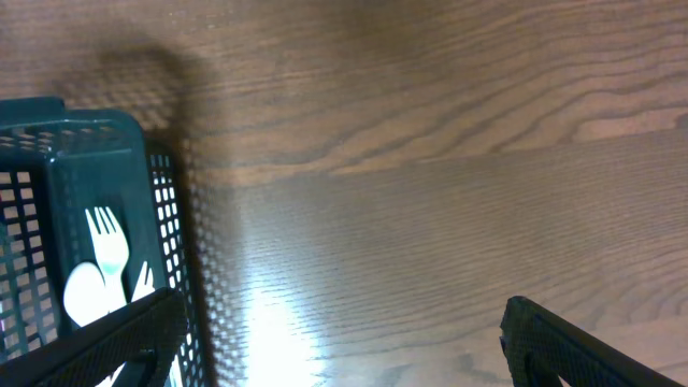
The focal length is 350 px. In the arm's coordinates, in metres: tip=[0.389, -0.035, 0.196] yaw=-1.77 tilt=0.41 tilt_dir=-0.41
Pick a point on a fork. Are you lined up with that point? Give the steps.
Fork: pixel (111, 247)
Spot straight below the gripper: (319, 226)
Gap right in the picture ~ -0.167 m
Gap up in the picture ~ -0.015 m
Picture right, in the arm's axes = (cos(yaw), sin(yaw)) = (cos(-1.77), sin(-1.77)) = (-0.198, -0.980)
Picture up, in the arm's axes = (-sin(yaw), cos(yaw)) = (0.980, -0.198)
Move = gap right * picture right + gap up * picture up = -0.167 * (-0.198, -0.980) + (-0.015) * (0.980, -0.198) = (0.018, 0.167) m
New position = tip + move = (0.389, -0.035) + (0.018, 0.167) = (0.407, 0.132) m
Distance to move = sqrt(0.018**2 + 0.167**2) = 0.168 m
Lined up (within 0.02 m)? 0.168 >= 0.02, so no
